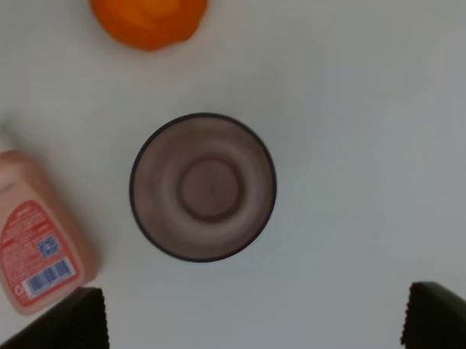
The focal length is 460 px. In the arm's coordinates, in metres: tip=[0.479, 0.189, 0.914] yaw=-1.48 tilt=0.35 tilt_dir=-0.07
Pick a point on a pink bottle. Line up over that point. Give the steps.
Pink bottle: pixel (34, 245)
Going straight down, the gripper lands at: (234, 236)
Error right in the picture ≈ -0.118 m
Error up in the picture ≈ -0.011 m
Picture right, in the arm's axes = (cos(yaw), sin(yaw)) = (cos(-1.48), sin(-1.48)) = (0.091, -0.996)
Picture up, in the arm's axes = (-sin(yaw), cos(yaw)) = (0.996, 0.091)
Move = error right × picture right + error up × picture up = -0.118 × (0.091, -0.996) + (-0.011) × (0.996, 0.091) = (-0.022, 0.117) m
New position = tip + move = (0.479, 0.189) + (-0.022, 0.117) = (0.457, 0.306) m
Length of the move = √((-0.022)² + 0.117²) = 0.119 m
Lined up before the move (within 0.02 m)? 0.119 ≥ 0.02, so no
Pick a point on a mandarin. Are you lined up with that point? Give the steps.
Mandarin: pixel (150, 18)
Going straight down, the gripper lands at: (234, 236)
Error right in the picture ≈ -0.045 m
Error up in the picture ≈ 0.121 m
Picture right, in the arm's axes = (cos(yaw), sin(yaw)) = (cos(-1.48), sin(-1.48)) = (0.091, -0.996)
Picture up, in the arm's axes = (-sin(yaw), cos(yaw)) = (0.996, 0.091)
Move = error right × picture right + error up × picture up = -0.045 × (0.091, -0.996) + 0.121 × (0.996, 0.091) = (0.116, 0.056) m
New position = tip + move = (0.479, 0.189) + (0.116, 0.056) = (0.595, 0.245) m
Length of the move = √(0.116² + 0.056²) = 0.129 m
Lined up (within 0.02 m)? 0.129 ≥ 0.02, so no
